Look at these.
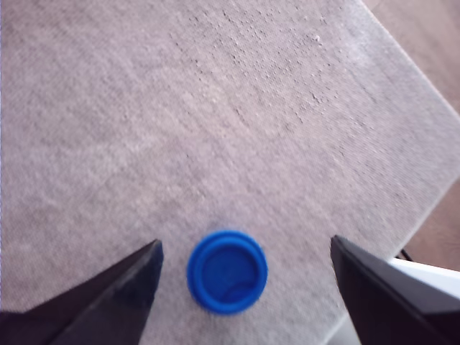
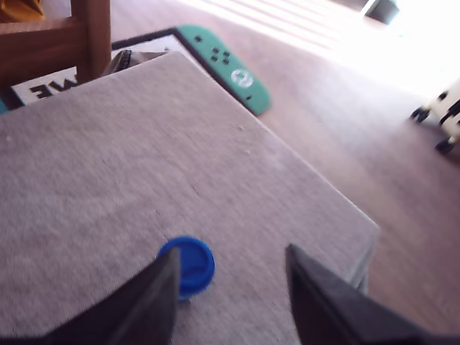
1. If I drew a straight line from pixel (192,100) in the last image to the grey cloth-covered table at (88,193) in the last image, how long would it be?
~15.0 centimeters
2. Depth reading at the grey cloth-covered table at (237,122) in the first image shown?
~20.8 centimeters
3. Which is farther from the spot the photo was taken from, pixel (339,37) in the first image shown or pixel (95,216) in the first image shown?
Pixel (339,37) in the first image shown
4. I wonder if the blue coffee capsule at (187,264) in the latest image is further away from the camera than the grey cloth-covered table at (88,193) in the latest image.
No
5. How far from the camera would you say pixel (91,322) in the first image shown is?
~8.3 centimeters
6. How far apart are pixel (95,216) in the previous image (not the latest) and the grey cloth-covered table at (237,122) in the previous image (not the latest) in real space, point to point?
~10.1 centimeters
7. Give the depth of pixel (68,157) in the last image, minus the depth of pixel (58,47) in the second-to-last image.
13.1 centimeters
